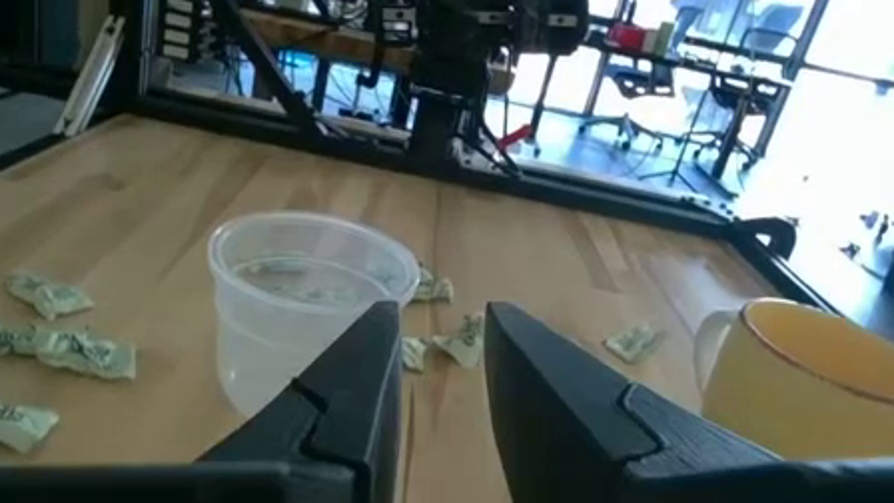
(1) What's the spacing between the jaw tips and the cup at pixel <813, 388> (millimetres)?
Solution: 248mm
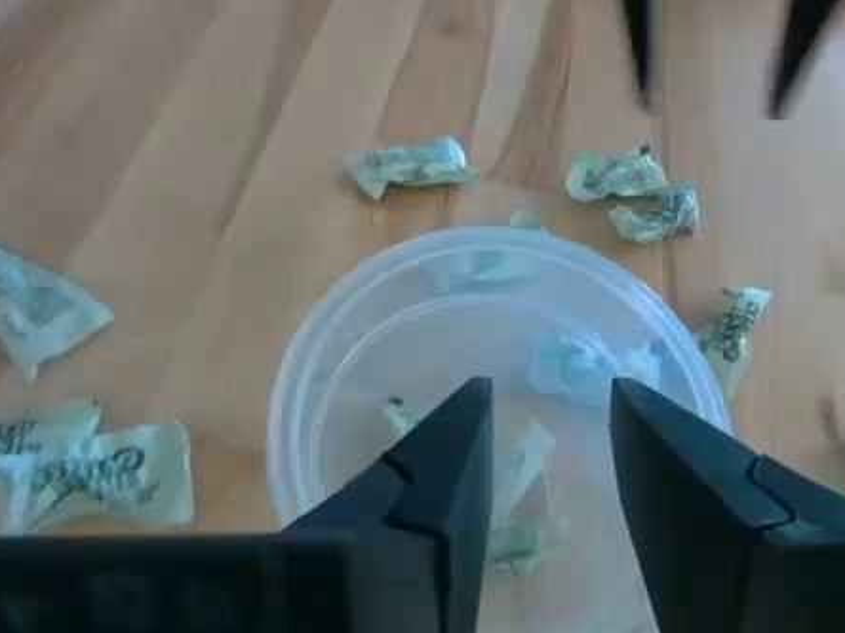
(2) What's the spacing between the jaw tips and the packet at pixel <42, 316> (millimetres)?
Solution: 194mm
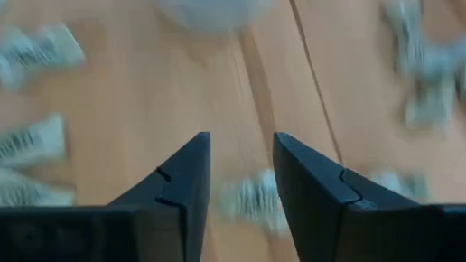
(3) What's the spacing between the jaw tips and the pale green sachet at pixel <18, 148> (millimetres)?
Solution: 144mm
